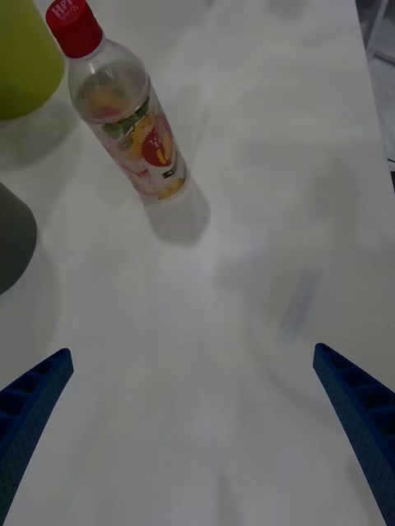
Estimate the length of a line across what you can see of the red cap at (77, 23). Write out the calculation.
True span ≈ 3.0 cm
Opposite edges: (54, 36), (93, 15)
Apparent span = √((93 − 54)² + (36 − 15)²) = 44 px
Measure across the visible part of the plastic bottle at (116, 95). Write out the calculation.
True span ≈ 6.4 cm
Opposite edges: (80, 114), (150, 79)
Apparent span = √((150 − 80)² + (114 − 79)²) = 78 px
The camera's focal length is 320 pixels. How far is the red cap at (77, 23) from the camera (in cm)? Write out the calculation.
Distance = focal length × true span ÷ apparent span = 320 × 3.0 ÷ 44 = 21.8 cm
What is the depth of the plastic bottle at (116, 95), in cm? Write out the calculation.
Distance = focal length × true span ÷ apparent span = 320 × 6.4 ÷ 78 = 26.3 cm
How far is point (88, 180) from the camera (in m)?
0.431
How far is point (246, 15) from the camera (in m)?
0.453
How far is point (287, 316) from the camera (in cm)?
32.5
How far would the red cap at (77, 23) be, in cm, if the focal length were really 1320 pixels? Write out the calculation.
Distance = focal length × true span ÷ apparent span = 1320 × 3.0 ÷ 44 = 90.0 cm
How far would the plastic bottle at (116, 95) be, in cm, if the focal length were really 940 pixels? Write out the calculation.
Distance = focal length × true span ÷ apparent span = 940 × 6.4 ÷ 78 = 77.1 cm
